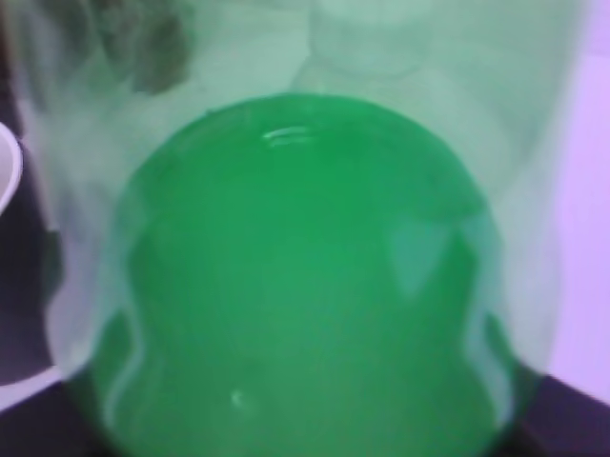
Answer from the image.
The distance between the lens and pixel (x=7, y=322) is 14.4 centimetres.
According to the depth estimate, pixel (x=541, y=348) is 17.1 centimetres from the camera.
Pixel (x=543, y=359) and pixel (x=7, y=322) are 17.9 centimetres apart.
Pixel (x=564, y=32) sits 28.3 centimetres from the camera.
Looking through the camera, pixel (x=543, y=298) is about 18.4 centimetres away.
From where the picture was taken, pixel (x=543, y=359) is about 16.8 centimetres away.
